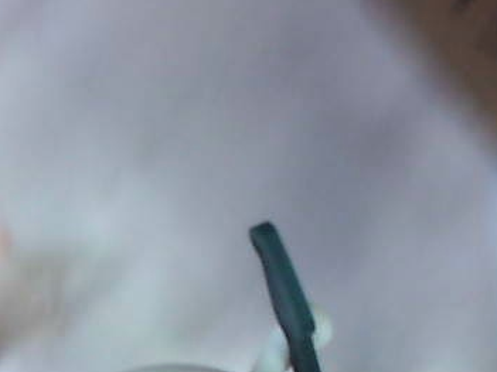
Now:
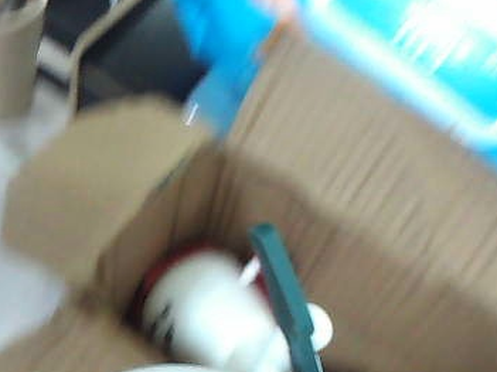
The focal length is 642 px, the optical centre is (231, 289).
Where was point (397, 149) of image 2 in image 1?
out of view
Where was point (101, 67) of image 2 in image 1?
out of view
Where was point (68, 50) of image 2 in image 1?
out of view
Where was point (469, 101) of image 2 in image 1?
out of view
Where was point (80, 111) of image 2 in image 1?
out of view
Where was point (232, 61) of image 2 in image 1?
out of view
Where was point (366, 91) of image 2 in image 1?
out of view
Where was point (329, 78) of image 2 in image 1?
out of view
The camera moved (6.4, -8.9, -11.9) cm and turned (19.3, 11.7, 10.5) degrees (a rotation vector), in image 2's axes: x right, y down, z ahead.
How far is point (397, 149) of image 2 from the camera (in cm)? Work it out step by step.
Same point in image 1: out of view, so can't triangulate
Depth ≈ 28.0 cm
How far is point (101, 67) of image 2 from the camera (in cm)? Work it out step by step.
Same point in image 1: out of view, so can't triangulate
Depth ≈ 32.1 cm
